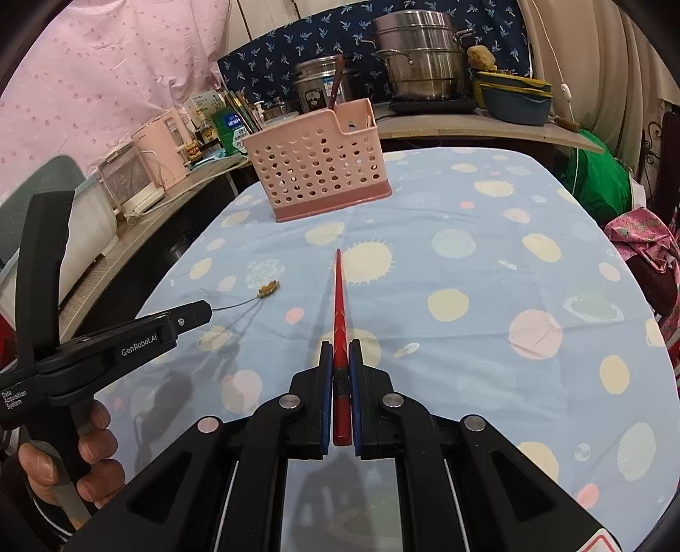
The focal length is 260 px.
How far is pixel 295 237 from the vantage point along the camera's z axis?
1.140 ft

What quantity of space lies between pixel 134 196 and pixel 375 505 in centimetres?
83.7

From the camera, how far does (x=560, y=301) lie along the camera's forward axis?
17.0cm

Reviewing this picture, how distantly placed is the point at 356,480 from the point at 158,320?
145mm

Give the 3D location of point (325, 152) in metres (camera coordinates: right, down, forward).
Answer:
(-0.022, -0.180, 0.324)

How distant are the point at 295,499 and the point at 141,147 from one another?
0.914 m

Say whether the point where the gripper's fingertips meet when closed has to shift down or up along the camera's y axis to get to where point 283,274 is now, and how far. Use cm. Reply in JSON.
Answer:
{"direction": "up", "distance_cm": 4.9}

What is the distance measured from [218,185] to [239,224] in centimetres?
39.4

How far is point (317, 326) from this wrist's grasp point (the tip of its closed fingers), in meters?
0.105

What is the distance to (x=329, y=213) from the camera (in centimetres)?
36.4

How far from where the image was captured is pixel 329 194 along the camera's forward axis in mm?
365

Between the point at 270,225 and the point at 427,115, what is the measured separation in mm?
613

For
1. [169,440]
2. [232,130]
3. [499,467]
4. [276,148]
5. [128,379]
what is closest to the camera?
[499,467]

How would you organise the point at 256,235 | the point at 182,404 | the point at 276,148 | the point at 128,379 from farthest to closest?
the point at 256,235 > the point at 276,148 > the point at 128,379 > the point at 182,404

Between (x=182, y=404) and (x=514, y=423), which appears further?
(x=182, y=404)

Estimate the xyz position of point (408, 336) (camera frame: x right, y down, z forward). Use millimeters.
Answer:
(52, 40, 198)

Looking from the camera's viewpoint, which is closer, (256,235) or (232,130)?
(256,235)

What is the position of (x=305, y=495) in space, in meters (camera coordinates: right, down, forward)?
(-0.023, 0.135, 0.128)

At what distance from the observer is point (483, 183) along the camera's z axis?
1.101 ft

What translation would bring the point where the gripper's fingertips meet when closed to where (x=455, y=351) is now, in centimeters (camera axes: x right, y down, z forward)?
(8.2, 1.2, 4.7)

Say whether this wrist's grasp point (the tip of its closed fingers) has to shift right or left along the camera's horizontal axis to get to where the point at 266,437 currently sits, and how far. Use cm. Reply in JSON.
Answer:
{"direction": "left", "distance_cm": 2.1}

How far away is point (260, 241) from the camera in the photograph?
0.368 metres

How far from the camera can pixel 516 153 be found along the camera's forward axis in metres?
0.419

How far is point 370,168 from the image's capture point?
0.343 meters

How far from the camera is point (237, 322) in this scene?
26.1cm

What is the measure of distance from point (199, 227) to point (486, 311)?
2.677 feet

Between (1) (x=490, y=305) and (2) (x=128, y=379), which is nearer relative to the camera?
(1) (x=490, y=305)
